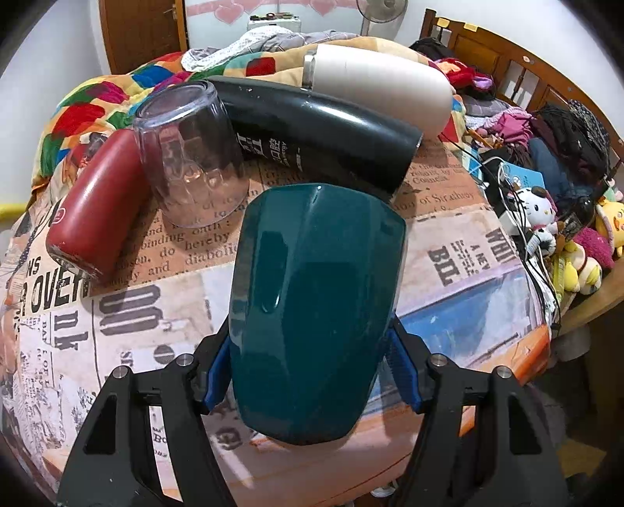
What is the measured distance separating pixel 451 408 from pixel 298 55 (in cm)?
69.6

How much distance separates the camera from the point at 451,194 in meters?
0.187

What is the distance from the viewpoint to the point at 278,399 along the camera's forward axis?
0.068 metres

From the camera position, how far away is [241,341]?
0.243 ft

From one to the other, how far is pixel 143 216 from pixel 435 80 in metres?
0.278

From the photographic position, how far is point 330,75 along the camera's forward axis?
15.8 centimetres

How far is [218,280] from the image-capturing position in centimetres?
13.8

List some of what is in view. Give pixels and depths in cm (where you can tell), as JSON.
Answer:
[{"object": "black flask", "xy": [324, 132], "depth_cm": 13.4}, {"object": "clear glass", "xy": [191, 160]}, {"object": "newspaper-print table", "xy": [468, 273], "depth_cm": 14.9}, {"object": "dark teal cup", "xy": [312, 308], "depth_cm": 6.9}, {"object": "white flask", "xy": [378, 85], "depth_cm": 16.0}, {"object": "red bottle", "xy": [94, 210]}]

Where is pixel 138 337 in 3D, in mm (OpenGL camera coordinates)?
(-109, -54, -114)

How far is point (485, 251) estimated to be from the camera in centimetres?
16.0

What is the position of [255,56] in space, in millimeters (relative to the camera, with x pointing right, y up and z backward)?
(-158, 542, -491)

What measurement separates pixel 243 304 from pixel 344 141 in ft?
0.357

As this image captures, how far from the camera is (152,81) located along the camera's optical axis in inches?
20.59

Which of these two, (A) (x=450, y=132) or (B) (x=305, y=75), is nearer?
(B) (x=305, y=75)

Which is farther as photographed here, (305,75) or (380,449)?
(305,75)

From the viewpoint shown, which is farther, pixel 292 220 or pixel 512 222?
pixel 512 222

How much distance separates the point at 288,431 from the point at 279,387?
0.067 ft

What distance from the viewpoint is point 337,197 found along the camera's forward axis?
0.074 m
